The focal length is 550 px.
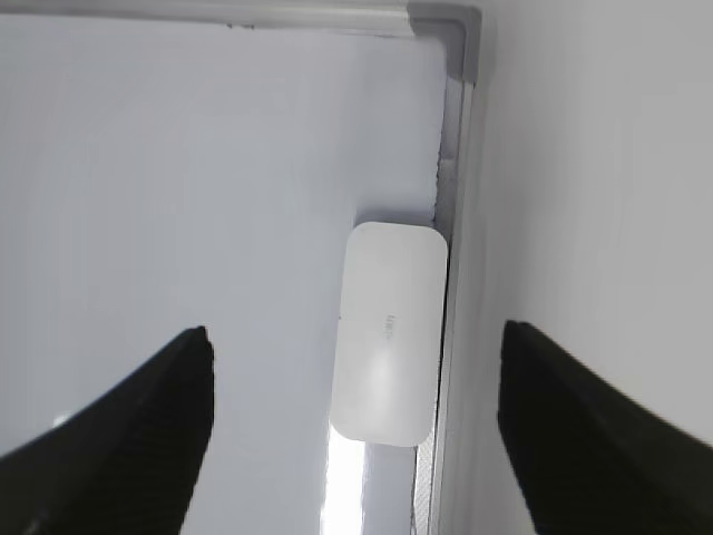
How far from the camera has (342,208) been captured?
14.67 inches

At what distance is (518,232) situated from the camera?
14.35 inches

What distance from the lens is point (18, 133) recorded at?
1.304 ft

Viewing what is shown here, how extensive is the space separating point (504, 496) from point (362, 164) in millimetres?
239

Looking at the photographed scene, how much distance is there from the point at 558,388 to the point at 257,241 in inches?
12.09

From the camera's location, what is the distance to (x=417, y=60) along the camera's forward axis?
1.216 ft

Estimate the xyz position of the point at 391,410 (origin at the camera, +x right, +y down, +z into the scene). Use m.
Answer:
(0.021, 0.108, 0.362)

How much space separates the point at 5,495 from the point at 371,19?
14.26 inches

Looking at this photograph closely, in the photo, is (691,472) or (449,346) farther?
(449,346)

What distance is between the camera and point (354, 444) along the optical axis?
0.37 m

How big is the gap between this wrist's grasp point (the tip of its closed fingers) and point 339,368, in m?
0.25

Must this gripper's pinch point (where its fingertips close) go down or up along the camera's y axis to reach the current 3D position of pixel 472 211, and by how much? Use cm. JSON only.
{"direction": "up", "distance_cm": 5.0}

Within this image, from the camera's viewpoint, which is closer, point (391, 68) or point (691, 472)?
point (691, 472)

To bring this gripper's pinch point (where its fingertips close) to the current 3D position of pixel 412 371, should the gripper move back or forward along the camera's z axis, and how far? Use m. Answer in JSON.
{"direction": "forward", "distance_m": 0.240}

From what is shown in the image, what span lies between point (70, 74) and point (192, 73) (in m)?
0.09

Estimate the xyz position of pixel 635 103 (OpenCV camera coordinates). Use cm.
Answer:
(18.0, -9.4, 35.8)

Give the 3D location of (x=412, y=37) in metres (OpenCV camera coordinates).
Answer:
(0.036, -0.142, 0.372)

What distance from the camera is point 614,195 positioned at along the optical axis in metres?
0.36

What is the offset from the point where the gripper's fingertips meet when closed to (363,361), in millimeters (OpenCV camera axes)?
(4, 52, 246)

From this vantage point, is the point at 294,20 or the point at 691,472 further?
the point at 294,20

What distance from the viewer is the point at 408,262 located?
1.201 ft

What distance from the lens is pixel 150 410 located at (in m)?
0.09

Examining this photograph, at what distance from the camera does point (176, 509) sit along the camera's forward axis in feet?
0.33

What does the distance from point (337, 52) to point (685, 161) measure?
0.24 m

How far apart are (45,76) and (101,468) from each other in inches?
16.03
